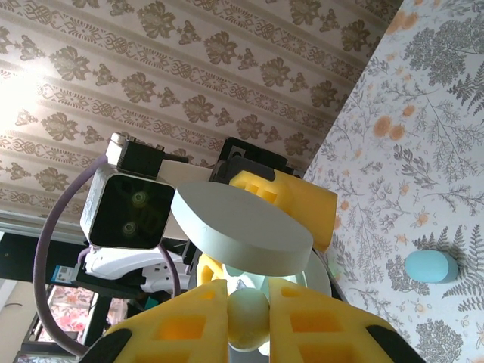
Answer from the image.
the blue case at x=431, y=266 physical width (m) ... 0.041
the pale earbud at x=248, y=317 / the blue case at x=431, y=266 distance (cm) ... 37.9
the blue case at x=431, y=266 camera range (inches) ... 14.5
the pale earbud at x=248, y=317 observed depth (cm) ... 8.1
